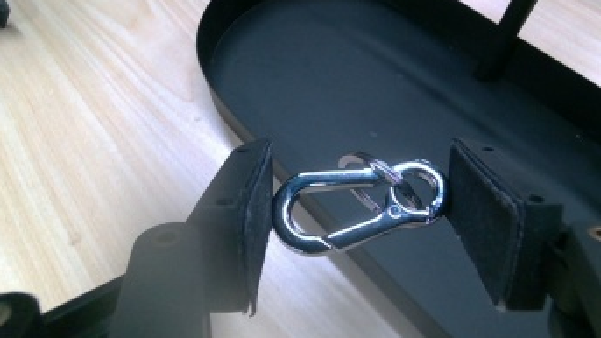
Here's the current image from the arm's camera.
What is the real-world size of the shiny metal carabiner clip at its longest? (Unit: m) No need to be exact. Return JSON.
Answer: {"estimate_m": 0.04}
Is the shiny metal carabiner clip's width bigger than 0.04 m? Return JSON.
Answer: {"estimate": false}
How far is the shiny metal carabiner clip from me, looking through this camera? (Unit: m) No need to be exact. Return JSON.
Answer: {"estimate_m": 0.09}
